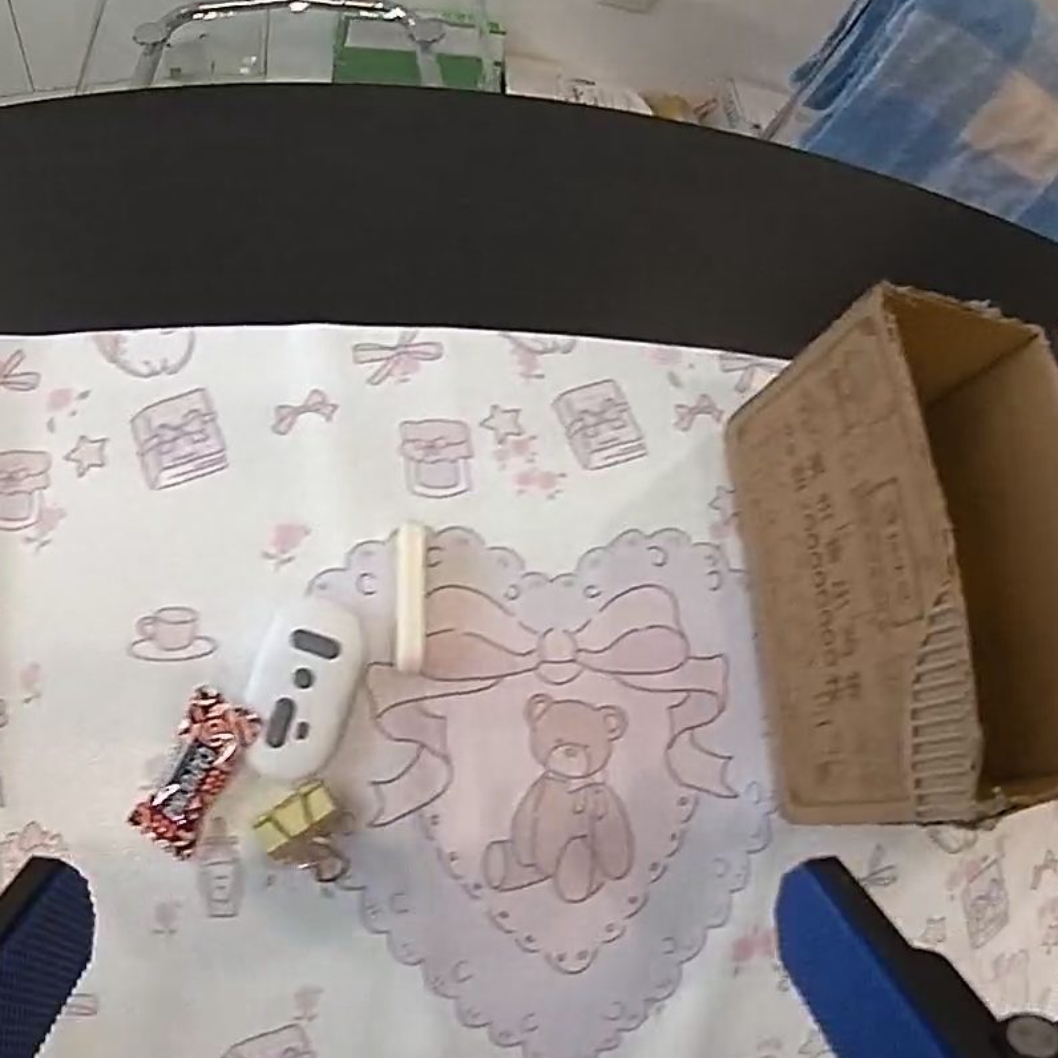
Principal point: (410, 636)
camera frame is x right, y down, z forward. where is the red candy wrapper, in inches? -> (-3.3, 1.7, 11.8)
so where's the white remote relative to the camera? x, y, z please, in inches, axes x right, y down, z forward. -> (-2.0, 1.0, 12.2)
